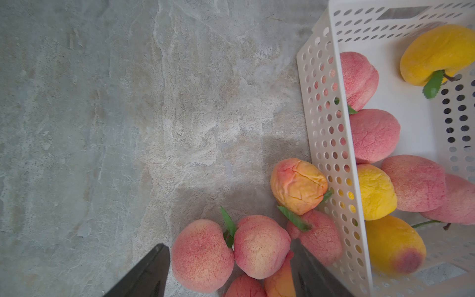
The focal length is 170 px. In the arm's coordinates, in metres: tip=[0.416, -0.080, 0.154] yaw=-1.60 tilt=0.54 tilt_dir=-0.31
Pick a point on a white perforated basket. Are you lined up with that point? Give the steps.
White perforated basket: at (373, 28)
Going straight down, the gripper lands at: (215, 197)
Error right in the image: about 0.214 m
Error up in the image: about 0.220 m
Image right, in the arm's axes = (cos(yaw), sin(yaw)) = (cos(-1.60), sin(-1.60)) = (-0.029, -1.000)
Image up, in the arm's axes = (-sin(yaw), cos(yaw)) = (1.000, -0.029)
Move = error right * image right + error up * image up = 0.214 * (-0.029, -1.000) + 0.220 * (1.000, -0.029) = (0.214, -0.220) m
New position = tip + move = (0.416, -0.080) + (0.214, -0.220) = (0.630, -0.300) m
Length of the move = sqrt(0.214^2 + (-0.220)^2) = 0.307 m
Lined up (within 0.02 m)? 0.307 >= 0.02, so no
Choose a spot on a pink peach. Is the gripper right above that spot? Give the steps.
Pink peach: at (375, 125)
Going straight down, the gripper lands at: (215, 197)
Error right in the image: about 0.186 m
Error up in the image: about 0.088 m
Image right, in the arm's axes = (cos(yaw), sin(yaw)) = (cos(-1.60), sin(-1.60)) = (-0.029, -1.000)
Image up, in the arm's axes = (-sin(yaw), cos(yaw)) = (1.000, -0.029)
Move = error right * image right + error up * image up = 0.186 * (-0.029, -1.000) + 0.088 * (1.000, -0.029) = (0.083, -0.189) m
New position = tip + move = (0.416, -0.080) + (0.083, -0.189) = (0.499, -0.269) m
Length of the move = sqrt(0.083^2 + (-0.189)^2) = 0.206 m
Lined up (within 0.02 m)? 0.206 >= 0.02, so no
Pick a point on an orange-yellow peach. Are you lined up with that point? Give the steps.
Orange-yellow peach: at (201, 255)
Going straight down, the gripper lands at: (215, 197)
Error right in the image: about -0.017 m
Error up in the image: about -0.042 m
Image right, in the arm's axes = (cos(yaw), sin(yaw)) = (cos(-1.60), sin(-1.60)) = (-0.029, -1.000)
Image up, in the arm's axes = (-sin(yaw), cos(yaw)) = (1.000, -0.029)
Move = error right * image right + error up * image up = -0.017 * (-0.029, -1.000) + (-0.042) * (1.000, -0.029) = (-0.042, 0.018) m
New position = tip + move = (0.416, -0.080) + (-0.042, 0.018) = (0.374, -0.062) m
Length of the move = sqrt((-0.042)^2 + 0.018^2) = 0.046 m
Lined up (within 0.02 m)? 0.046 >= 0.02, so no
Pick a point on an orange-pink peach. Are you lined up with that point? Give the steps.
Orange-pink peach: at (261, 238)
Going straight down, the gripper lands at: (215, 197)
Error right in the image: about 0.046 m
Error up in the image: about -0.030 m
Image right, in the arm's axes = (cos(yaw), sin(yaw)) = (cos(-1.60), sin(-1.60)) = (-0.029, -1.000)
Image up, in the arm's axes = (-sin(yaw), cos(yaw)) = (1.000, -0.029)
Move = error right * image right + error up * image up = 0.046 * (-0.029, -1.000) + (-0.030) * (1.000, -0.029) = (-0.031, -0.045) m
New position = tip + move = (0.416, -0.080) + (-0.031, -0.045) = (0.385, -0.125) m
Length of the move = sqrt((-0.031)^2 + (-0.045)^2) = 0.055 m
Lined up (within 0.02 m)? 0.055 >= 0.02, so no
